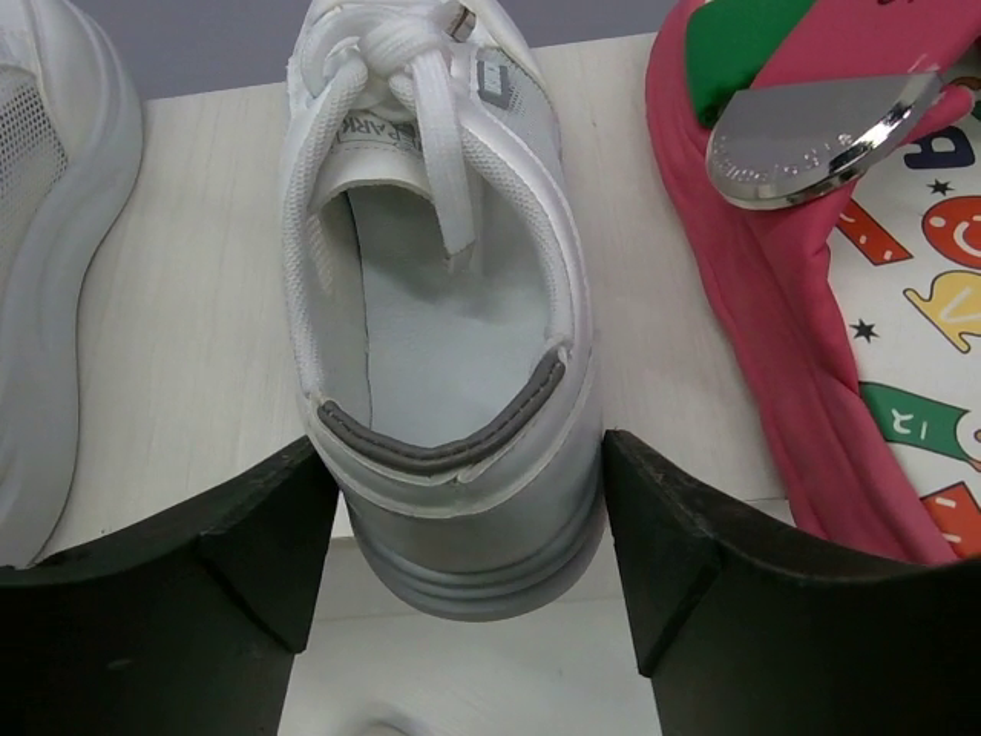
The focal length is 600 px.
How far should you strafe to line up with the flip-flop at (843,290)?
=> Right by 9.2 centimeters
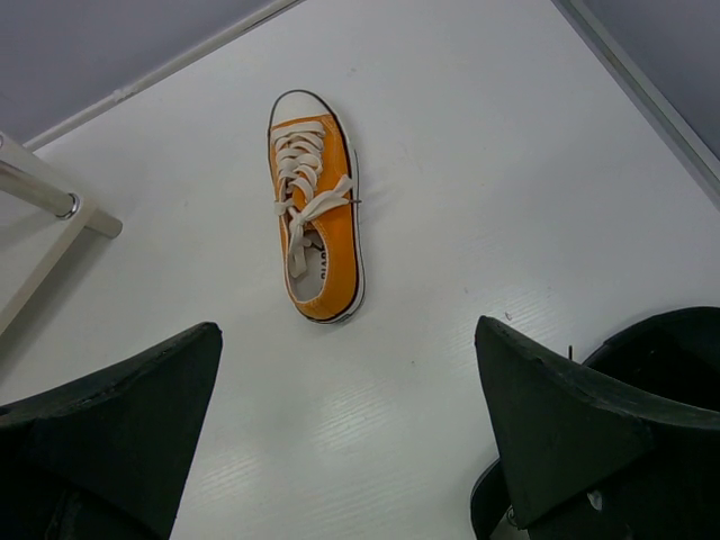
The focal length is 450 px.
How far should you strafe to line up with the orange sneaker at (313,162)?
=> Left by 3.8 centimeters
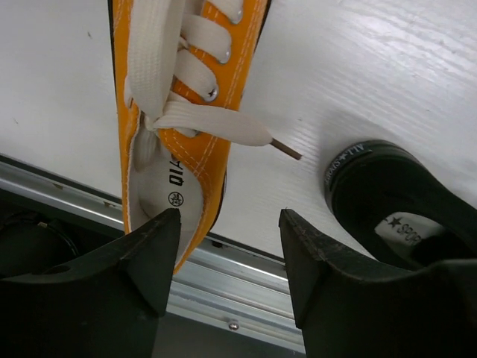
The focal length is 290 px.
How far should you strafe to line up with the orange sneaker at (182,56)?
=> Left by 1.7 centimeters
